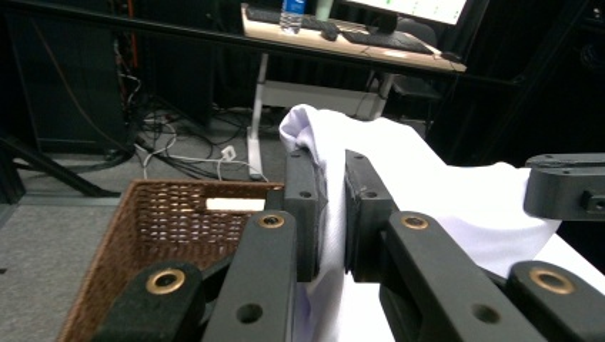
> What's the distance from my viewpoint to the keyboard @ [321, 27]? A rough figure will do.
1367 mm
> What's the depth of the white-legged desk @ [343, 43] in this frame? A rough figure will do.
1298 mm
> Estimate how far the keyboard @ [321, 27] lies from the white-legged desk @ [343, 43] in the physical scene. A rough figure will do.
147 mm
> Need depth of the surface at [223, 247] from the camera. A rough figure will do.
448 mm
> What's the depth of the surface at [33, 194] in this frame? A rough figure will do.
1235 mm
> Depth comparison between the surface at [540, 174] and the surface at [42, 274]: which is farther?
the surface at [42, 274]
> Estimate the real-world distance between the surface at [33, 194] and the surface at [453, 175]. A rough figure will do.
1584 mm
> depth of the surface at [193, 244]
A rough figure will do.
439 mm
